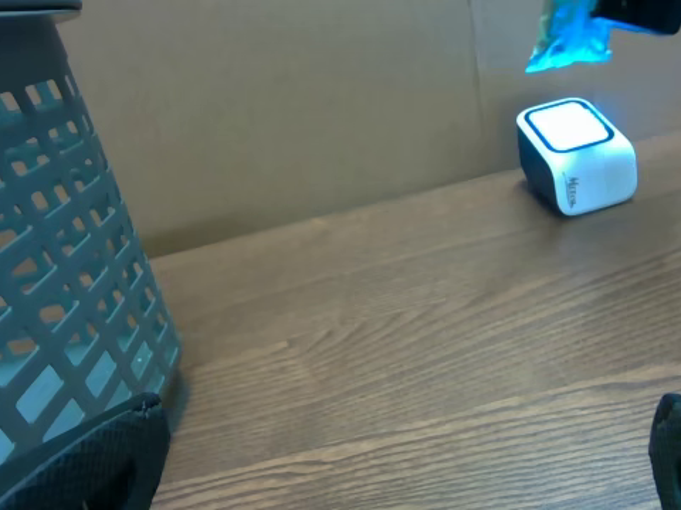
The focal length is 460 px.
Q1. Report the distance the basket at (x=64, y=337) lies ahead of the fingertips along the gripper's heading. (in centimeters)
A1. About 11.4 cm.

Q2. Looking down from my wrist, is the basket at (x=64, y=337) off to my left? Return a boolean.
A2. True

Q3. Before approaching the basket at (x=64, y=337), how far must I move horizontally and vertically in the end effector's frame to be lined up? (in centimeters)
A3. Left 16.7 cm and down 6.4 cm.

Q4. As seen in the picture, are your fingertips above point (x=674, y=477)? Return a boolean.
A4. True.

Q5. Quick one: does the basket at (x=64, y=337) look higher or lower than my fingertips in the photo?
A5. Higher.

